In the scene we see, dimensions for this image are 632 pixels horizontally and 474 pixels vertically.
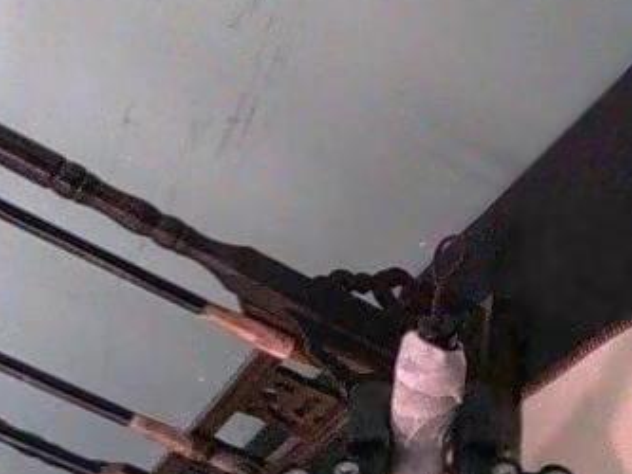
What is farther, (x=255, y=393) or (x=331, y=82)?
(x=331, y=82)

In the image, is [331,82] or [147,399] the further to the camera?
[147,399]

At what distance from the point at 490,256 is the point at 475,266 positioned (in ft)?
0.050

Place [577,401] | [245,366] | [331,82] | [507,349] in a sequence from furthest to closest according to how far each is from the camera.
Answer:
1. [331,82]
2. [245,366]
3. [507,349]
4. [577,401]

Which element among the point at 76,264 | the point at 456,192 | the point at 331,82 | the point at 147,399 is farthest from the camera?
the point at 147,399

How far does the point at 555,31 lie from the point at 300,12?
134 mm

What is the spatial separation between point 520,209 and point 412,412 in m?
0.274

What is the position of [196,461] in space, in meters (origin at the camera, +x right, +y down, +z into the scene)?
(-0.066, 0.125, 0.438)

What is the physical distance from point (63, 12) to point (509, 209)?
0.920 feet

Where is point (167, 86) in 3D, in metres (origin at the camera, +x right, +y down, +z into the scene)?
(-0.089, -0.092, 0.455)

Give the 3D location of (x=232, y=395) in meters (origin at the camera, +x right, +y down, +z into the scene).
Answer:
(-0.039, 0.075, 0.371)

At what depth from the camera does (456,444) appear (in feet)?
0.519

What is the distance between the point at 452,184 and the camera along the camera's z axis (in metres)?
0.460

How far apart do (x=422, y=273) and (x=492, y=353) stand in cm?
19.6

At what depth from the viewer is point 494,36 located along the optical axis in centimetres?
37.6

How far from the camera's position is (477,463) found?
152 millimetres

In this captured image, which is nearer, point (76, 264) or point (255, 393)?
point (255, 393)

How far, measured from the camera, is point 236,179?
1.648ft

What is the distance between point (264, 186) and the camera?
0.501m

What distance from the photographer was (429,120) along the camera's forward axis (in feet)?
1.402

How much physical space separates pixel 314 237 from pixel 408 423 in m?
0.373

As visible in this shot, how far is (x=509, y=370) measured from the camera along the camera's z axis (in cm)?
32.4

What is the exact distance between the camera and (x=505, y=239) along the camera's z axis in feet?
1.355
